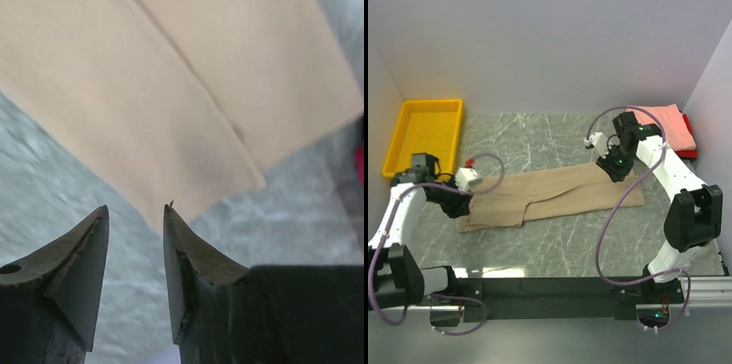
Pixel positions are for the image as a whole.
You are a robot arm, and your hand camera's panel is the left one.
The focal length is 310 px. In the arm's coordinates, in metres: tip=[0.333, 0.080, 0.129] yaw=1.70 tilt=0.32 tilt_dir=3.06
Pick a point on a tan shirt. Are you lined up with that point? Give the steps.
Tan shirt: at (146, 92)
Where the gripper would land: (130, 121)
Gap right in the picture: about 0.013 m
Gap up in the picture: about 0.024 m
Picture right, in the arm's axes = (cos(yaw), sin(yaw)) = (cos(1.70), sin(1.70)) = (-0.129, 0.992)
Picture up, in the arm's axes = (-sin(yaw), cos(yaw)) = (-0.992, -0.129)
Move = gap right * picture right + gap up * picture up = 0.013 * (-0.129, 0.992) + 0.024 * (-0.992, -0.129) = (-0.025, 0.010) m
Goal = tip + move = (0.333, 0.080) + (-0.025, 0.010) = (0.308, 0.090) m
Distance to move = sqrt((-0.025)^2 + 0.010^2) = 0.027 m
Lined up (within 0.02 m)? 0.027 >= 0.02, so no
